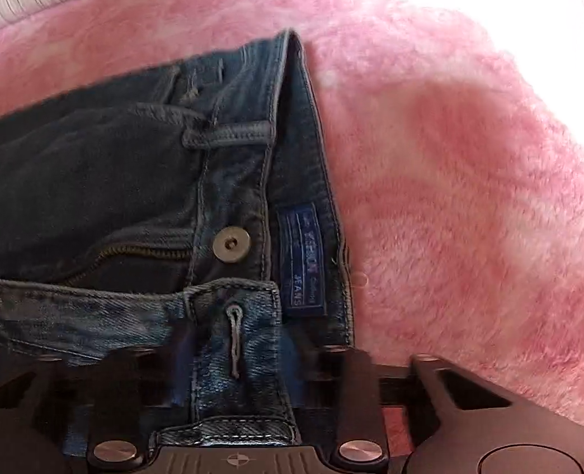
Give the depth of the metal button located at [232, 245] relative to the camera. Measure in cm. 19.2 cm.
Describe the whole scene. A pair of dark blue jeans lies on a fluffy pink blanket, with its waistband open so that a metal button, a buttonhole and a blue inner label can be seen. The dark jaws of a gripper reach in from the bottom edge of the photo. The top right corner is very bright.
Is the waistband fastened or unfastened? Unfastened
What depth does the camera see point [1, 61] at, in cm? 47.4 cm.
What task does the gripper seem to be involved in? Handling a garment, perhaps fastening or unfastening it
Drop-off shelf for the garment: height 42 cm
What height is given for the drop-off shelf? 42 cm
